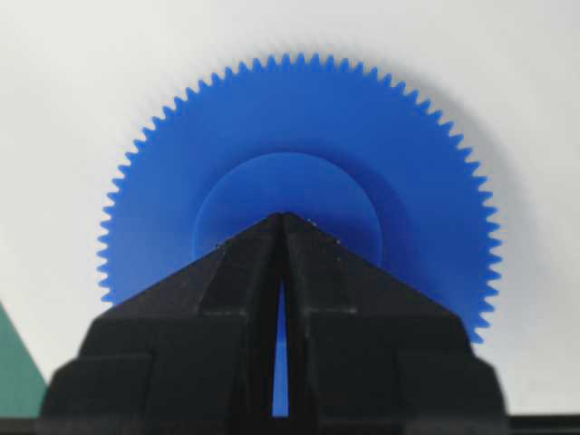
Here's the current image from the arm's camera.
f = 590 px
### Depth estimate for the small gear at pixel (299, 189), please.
approximately 171mm

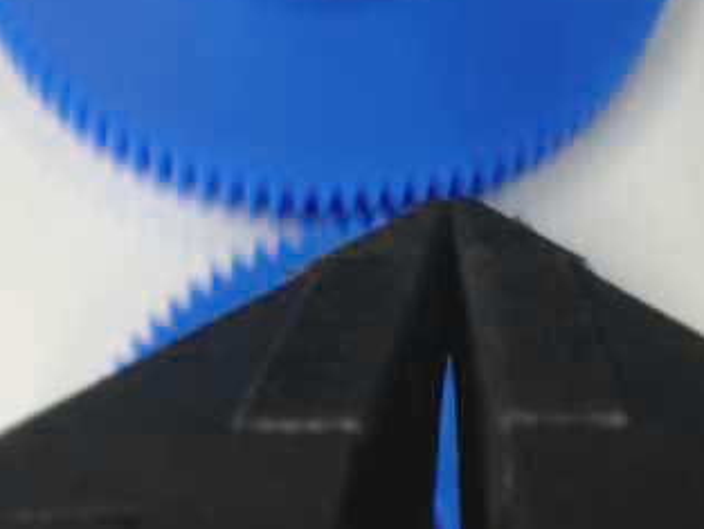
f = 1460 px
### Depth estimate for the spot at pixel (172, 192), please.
approximately 308mm

